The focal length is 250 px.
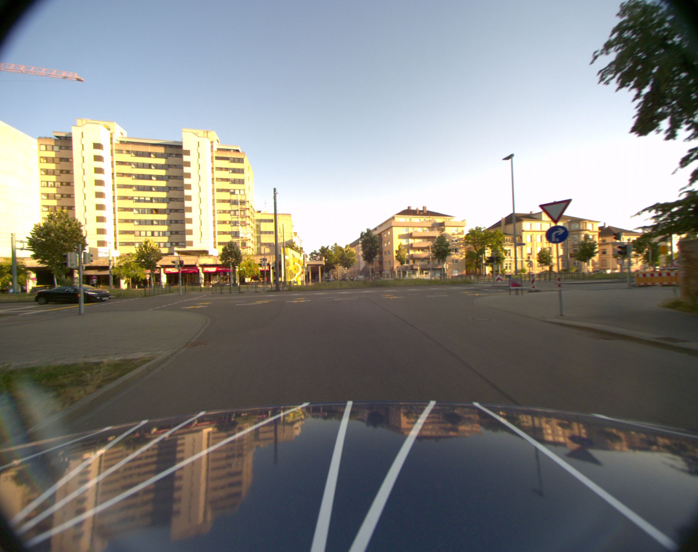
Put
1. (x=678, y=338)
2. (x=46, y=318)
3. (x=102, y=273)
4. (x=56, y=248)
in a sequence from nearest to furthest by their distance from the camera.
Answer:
(x=678, y=338), (x=46, y=318), (x=56, y=248), (x=102, y=273)

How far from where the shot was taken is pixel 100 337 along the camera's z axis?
7.46 metres

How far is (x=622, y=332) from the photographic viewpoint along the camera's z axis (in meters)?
5.92

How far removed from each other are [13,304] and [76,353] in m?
22.2

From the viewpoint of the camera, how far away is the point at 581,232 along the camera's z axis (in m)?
72.9

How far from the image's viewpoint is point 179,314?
12.0 meters

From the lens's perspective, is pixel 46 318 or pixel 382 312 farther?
pixel 46 318

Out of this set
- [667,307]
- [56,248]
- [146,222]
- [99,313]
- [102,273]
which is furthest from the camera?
[146,222]

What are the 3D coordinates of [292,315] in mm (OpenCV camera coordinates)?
(-2464, 1565, 10453)

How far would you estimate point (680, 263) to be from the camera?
779 centimetres

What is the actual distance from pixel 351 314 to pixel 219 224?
64.5 metres

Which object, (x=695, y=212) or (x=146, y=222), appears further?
(x=146, y=222)

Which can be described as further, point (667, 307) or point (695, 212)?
point (667, 307)

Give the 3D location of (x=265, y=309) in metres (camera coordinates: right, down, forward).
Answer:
(-4.29, 1.58, 12.43)

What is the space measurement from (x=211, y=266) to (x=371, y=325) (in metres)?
53.7

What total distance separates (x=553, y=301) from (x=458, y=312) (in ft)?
18.9

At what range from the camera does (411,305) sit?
12.6 metres

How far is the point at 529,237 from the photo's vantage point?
71.4 metres

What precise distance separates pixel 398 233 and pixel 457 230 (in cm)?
1641

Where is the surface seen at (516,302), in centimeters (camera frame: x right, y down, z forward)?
(840, 118, 1239)

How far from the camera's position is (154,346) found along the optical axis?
643cm

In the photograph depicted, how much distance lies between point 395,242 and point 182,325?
57701 mm

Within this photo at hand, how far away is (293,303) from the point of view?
47.1 ft
